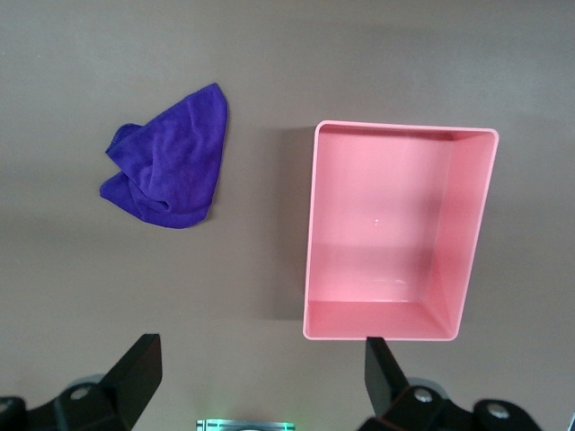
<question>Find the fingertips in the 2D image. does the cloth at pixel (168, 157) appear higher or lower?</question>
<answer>Higher.</answer>
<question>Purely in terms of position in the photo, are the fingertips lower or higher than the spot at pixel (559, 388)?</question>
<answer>Higher.</answer>
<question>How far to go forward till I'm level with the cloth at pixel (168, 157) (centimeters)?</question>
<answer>36.7 centimeters.</answer>
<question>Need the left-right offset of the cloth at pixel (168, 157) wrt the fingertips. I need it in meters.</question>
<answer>0.166 meters left.</answer>
